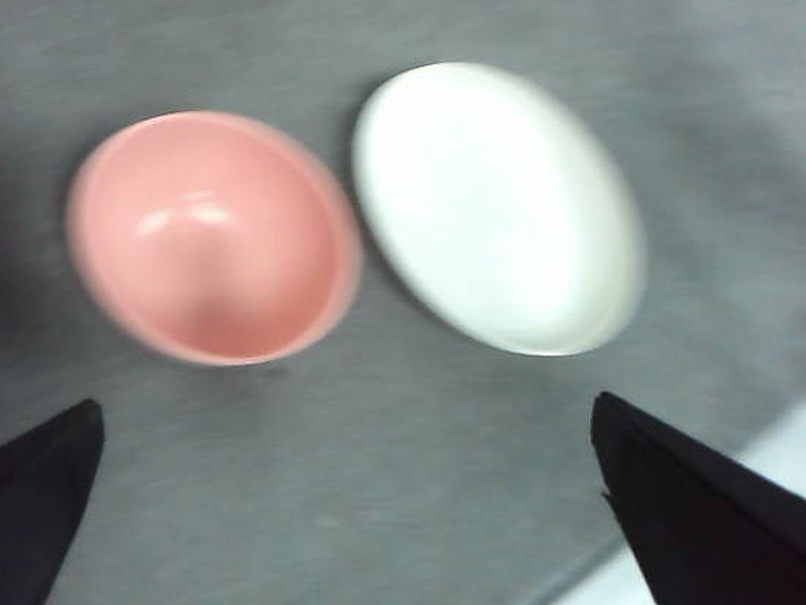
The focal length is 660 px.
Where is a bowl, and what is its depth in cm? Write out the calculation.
Pixel: (212, 238)
Endpoints: (182, 112), (244, 364)
Size in pixels = sqrt((244 - 182)^2 + (364 - 112)^2) = 260 px
Real size: about 12.0 cm
Distance from the camera = focal length * real size / size in pixels = 660 * 12.0 / 260 = 30.5 cm
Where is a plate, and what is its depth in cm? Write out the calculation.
Pixel: (500, 204)
Endpoints: (398, 75), (601, 346)
Size in pixels = sqrt((601 - 398)^2 + (346 - 75)^2) = 339 px
Real size: about 21.0 cm
Distance from the camera = focal length * real size / size in pixels = 660 * 21.0 / 339 = 40.9 cm
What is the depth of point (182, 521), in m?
0.290
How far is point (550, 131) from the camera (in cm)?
47.5
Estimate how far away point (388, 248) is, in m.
0.386
